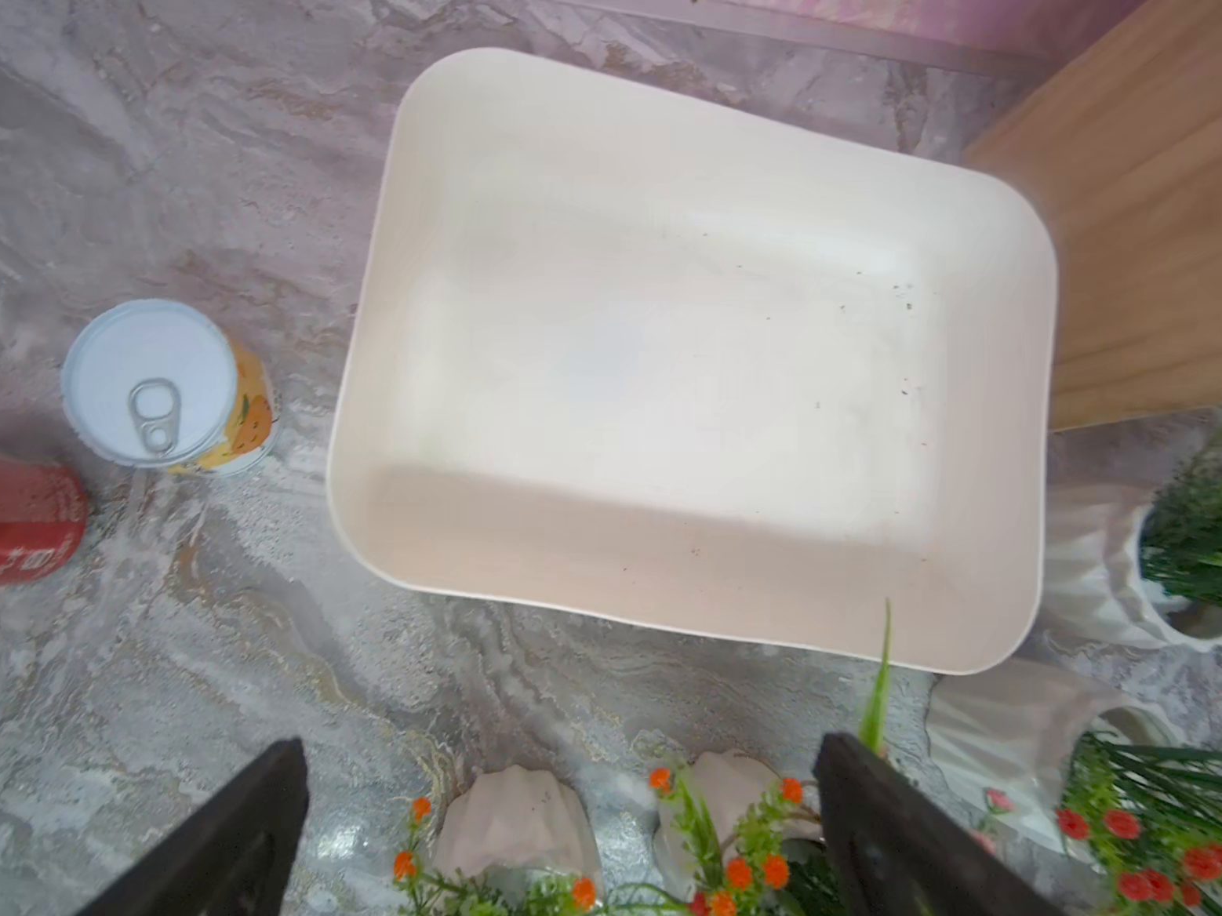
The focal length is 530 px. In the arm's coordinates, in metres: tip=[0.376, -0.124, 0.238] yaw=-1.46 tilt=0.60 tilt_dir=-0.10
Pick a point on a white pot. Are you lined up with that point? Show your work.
White pot: pixel (1095, 596)
Going straight down, the gripper lands at: (511, 598)
Gap right in the picture ~ 0.323 m
Gap up in the picture ~ 0.001 m
Picture right, in the arm's axes = (cos(yaw), sin(yaw)) = (cos(-1.46), sin(-1.46)) = (0.111, -0.994)
Picture up, in the arm's axes = (-sin(yaw), cos(yaw)) = (0.994, 0.111)
Move = gap right * picture right + gap up * picture up = 0.323 * (0.111, -0.994) + 0.001 * (0.994, 0.111) = (0.037, -0.321) m
Target = tip + move = (0.376, -0.124) + (0.037, -0.321) = (0.413, -0.445) m
Length of the move = sqrt(0.037**2 + (-0.321)**2) = 0.323 m
Lined up (within 0.02 m)? 0.323 >= 0.02, so no
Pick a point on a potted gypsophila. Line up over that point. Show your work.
Potted gypsophila: pixel (1168, 563)
Going straight down, the gripper lands at: (511, 598)
Gap right in the picture ~ 0.347 m
Gap up in the picture ~ 0.019 m
Picture right, in the arm's axes = (cos(yaw), sin(yaw)) = (cos(-1.46), sin(-1.46)) = (0.111, -0.994)
Picture up, in the arm's axes = (-sin(yaw), cos(yaw)) = (0.994, 0.111)
Move = gap right * picture right + gap up * picture up = 0.347 * (0.111, -0.994) + 0.019 * (0.994, 0.111) = (0.057, -0.343) m
Target = tip + move = (0.376, -0.124) + (0.057, -0.343) = (0.433, -0.467) m
Length of the move = sqrt(0.057**2 + (-0.343)**2) = 0.348 m
Already lined up (within 0.02 m)? 0.348 >= 0.02, so no
